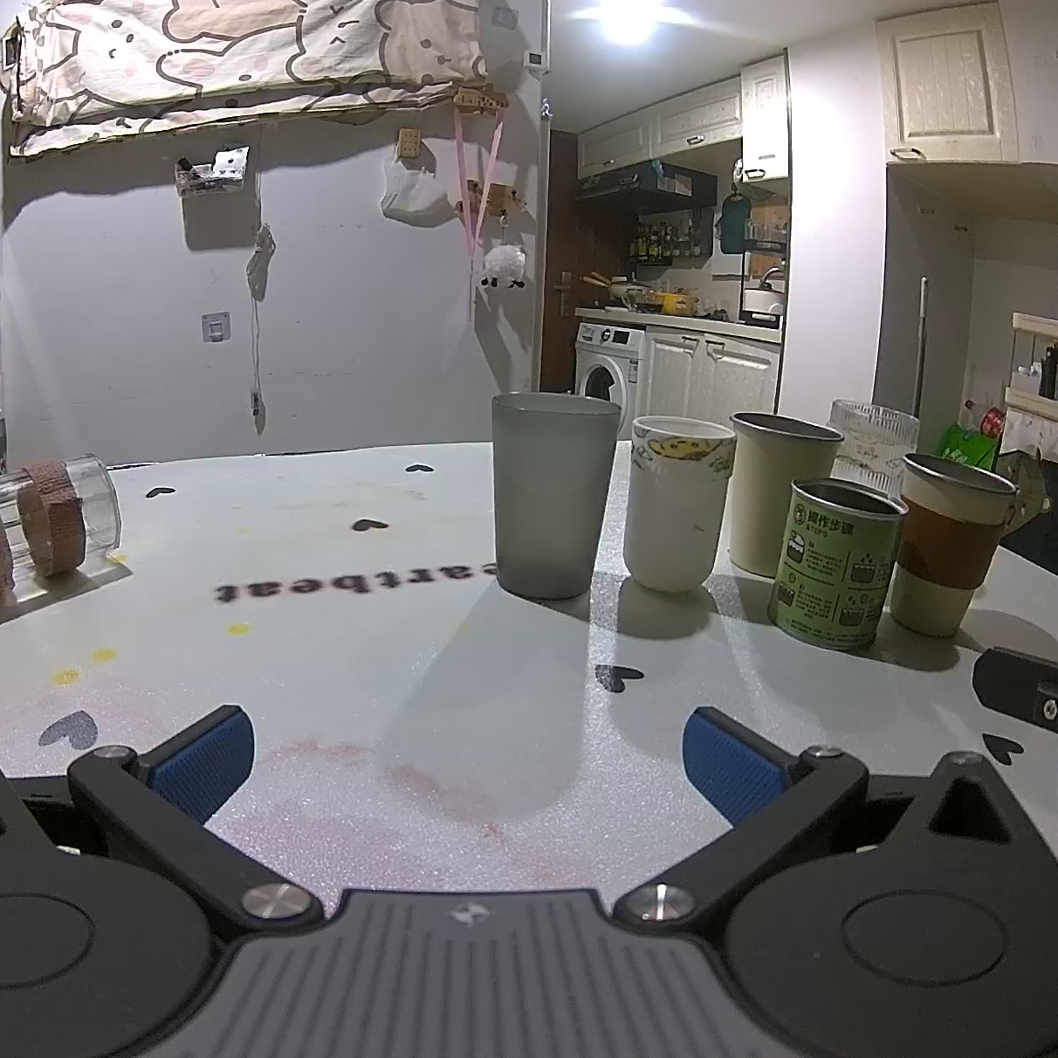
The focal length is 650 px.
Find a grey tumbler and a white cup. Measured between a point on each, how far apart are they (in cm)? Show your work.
Grey tumbler: pixel (554, 445), depth ≈ 34.7 cm
White cup: pixel (680, 461), depth ≈ 35.6 cm
Offset across the image ≈ 7.5 cm
Depth offset = 35.6 - 34.7 = 0.9 cm
Straight-line distance = √(offset across the image² + depth offset²) = √(7.5² + 0.9²) = 7.6 cm
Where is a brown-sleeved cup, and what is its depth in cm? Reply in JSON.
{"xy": [961, 508], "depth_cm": 30.4}
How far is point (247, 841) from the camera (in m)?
0.20
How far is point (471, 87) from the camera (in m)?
1.05
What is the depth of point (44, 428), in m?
1.10
